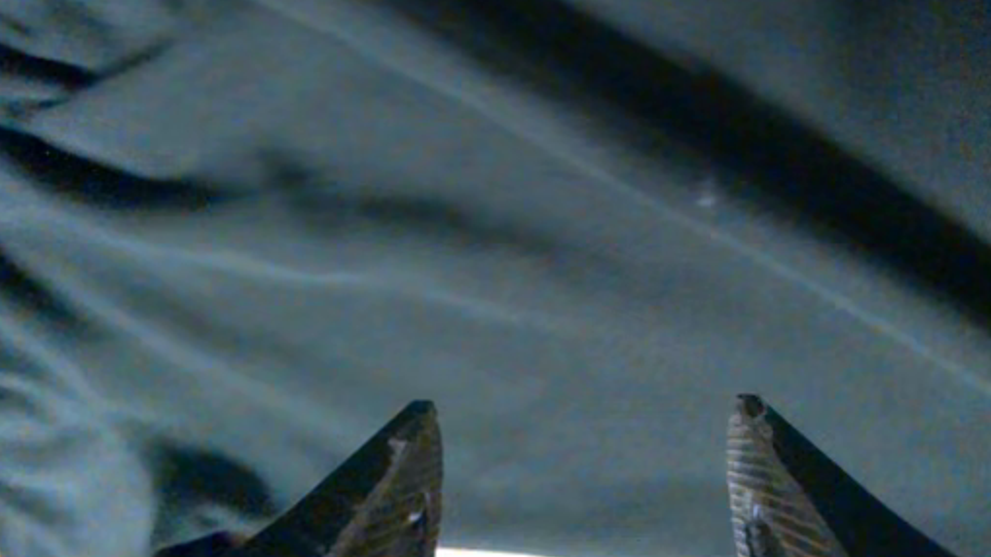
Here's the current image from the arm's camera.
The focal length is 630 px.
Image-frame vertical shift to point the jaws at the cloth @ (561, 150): Up
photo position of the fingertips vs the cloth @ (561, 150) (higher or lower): Lower
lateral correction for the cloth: Left by 0.5 cm
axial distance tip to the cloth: 8.2 cm
